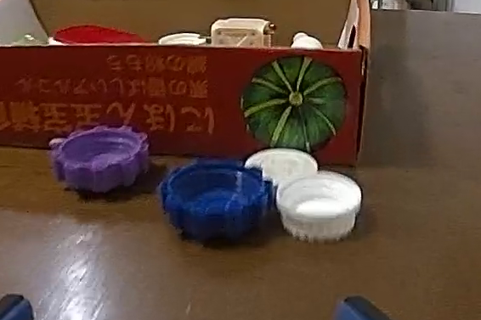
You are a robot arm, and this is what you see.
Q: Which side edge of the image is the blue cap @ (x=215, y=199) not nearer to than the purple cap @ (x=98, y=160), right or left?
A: left
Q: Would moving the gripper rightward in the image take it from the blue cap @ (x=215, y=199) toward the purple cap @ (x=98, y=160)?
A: no
